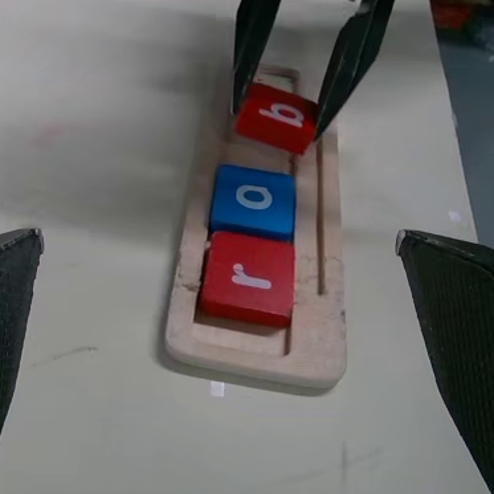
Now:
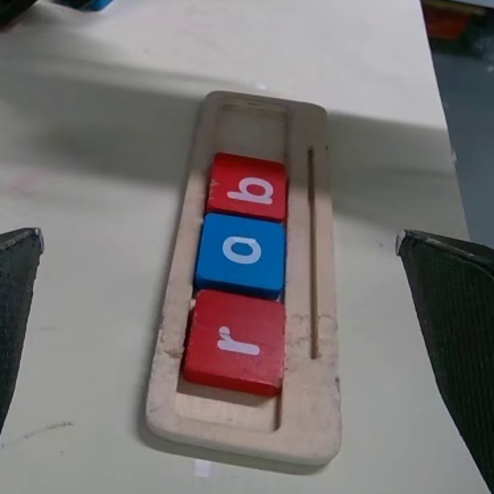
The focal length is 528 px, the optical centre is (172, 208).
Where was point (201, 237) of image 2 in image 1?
[216, 185]
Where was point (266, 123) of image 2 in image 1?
[276, 86]
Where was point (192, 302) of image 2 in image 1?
[208, 243]
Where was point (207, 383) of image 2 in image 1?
[221, 314]
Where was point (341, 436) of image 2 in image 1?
[345, 362]
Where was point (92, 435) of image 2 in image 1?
[114, 358]
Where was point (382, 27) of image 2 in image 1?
hidden
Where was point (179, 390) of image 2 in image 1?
[196, 319]
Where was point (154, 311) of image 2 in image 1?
[171, 252]
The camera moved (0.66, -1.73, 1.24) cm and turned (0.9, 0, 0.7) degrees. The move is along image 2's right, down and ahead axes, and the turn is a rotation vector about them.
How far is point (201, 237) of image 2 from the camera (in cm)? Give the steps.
In image 1: (216, 185)
Lens distortion: small
With the camera's turn undone = (216, 185) rotated by (-0.9, 0, -0.7) degrees = (216, 193)
Parallax in y = 193 − 237 = -44 px
Pixels from centre = 193 − 208 = -15 px
Depth = (focal length × move down − pixels from centre × move ahead) ÷ parallax = (528 × (-1.73) − (-15) × 1.24) ÷ (-44) = (-913.44 − (-18.6)) ÷ (-44) = -894.84 ÷ (-44) = 20.3 cm
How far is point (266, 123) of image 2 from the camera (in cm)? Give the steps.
In image 1: (276, 86)
Lens distortion: small
With the camera's turn undone = (276, 86) rotated by (-0.9, 0, -0.7) degrees = (274, 93)
Parallax in y = 93 − 123 = -30 px
Pixels from centre = 93 − 208 = -115 px
Depth = (focal length × move down − pixels from centre × move ahead) ÷ parallax = (528 × (-1.73) − (-115) × 1.24) ÷ (-30) = (-913.44 − (-142.6)) ÷ (-30) = -770.84 ÷ (-30) = 25.7 cm
